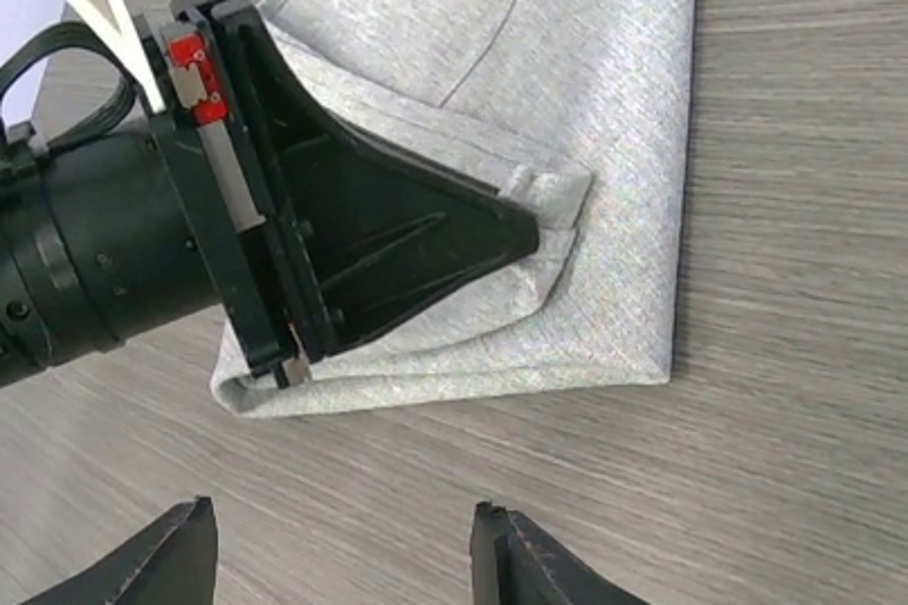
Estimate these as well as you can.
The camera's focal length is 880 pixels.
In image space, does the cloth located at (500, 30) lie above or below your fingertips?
above
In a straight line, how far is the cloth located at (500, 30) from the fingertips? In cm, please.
28.1
